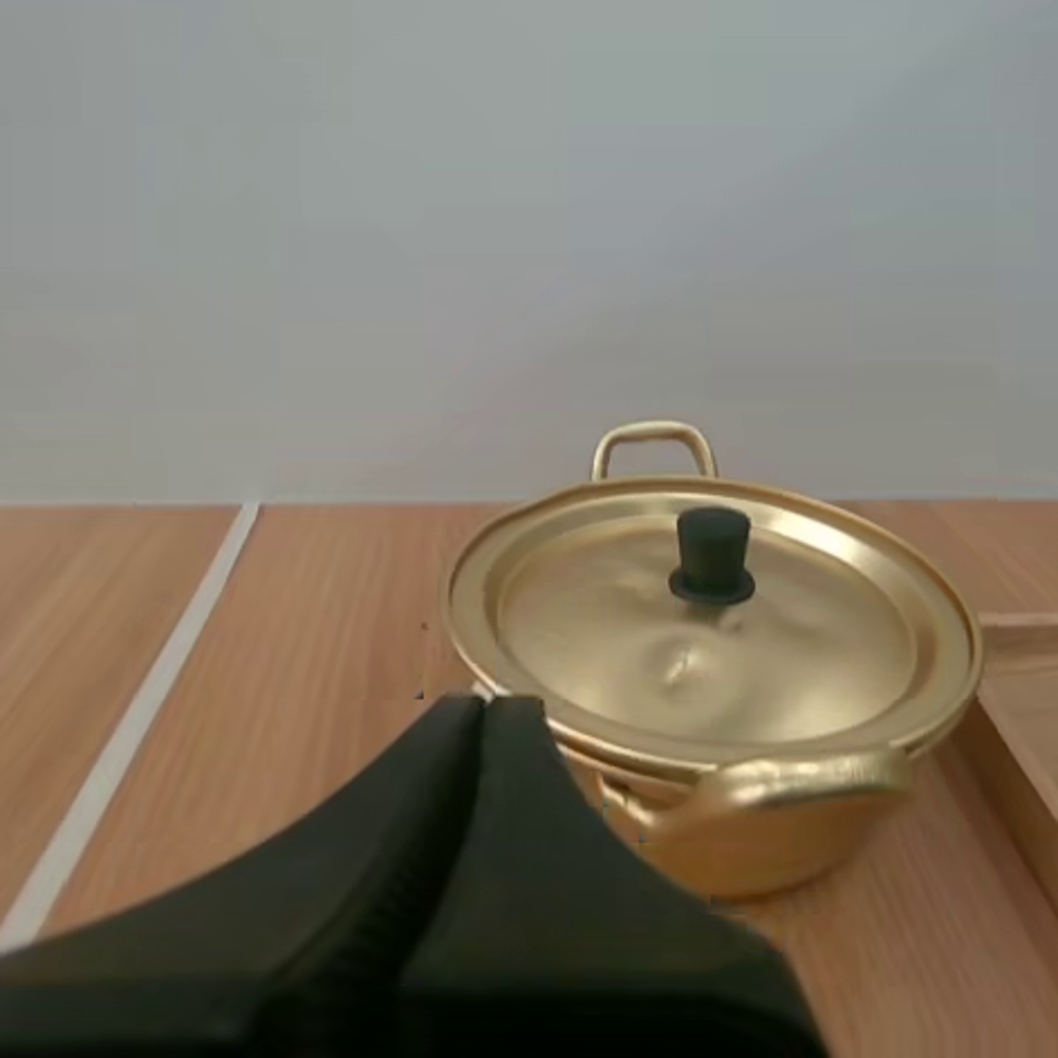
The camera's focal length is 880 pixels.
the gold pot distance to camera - 25 centimetres
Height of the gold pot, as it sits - 10 centimetres
